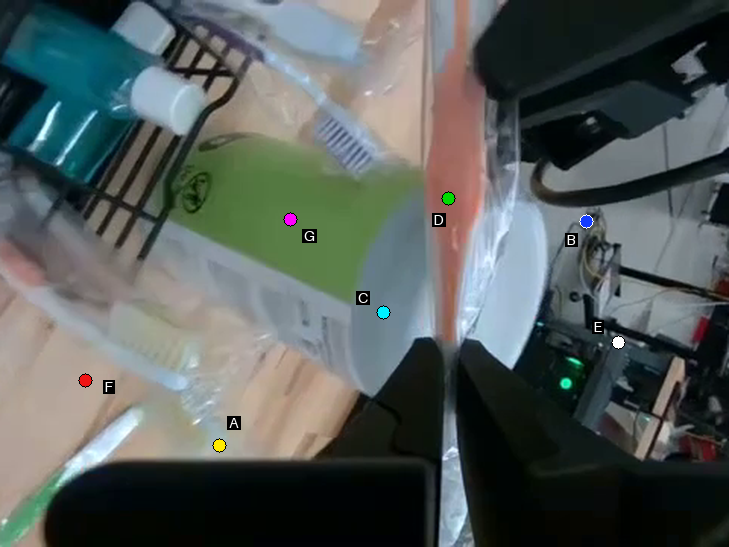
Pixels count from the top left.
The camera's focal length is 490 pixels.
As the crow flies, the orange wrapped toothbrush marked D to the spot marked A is thirty-six centimetres.
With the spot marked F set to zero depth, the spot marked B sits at three hundred one centimetres.
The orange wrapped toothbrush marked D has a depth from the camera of ten centimetres.
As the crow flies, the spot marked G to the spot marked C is seven centimetres.
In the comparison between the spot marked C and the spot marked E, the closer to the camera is the spot marked C.
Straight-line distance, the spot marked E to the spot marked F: three hundred thirty-nine centimetres.
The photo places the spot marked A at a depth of forty centimetres.
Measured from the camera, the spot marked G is twenty-two centimetres away.
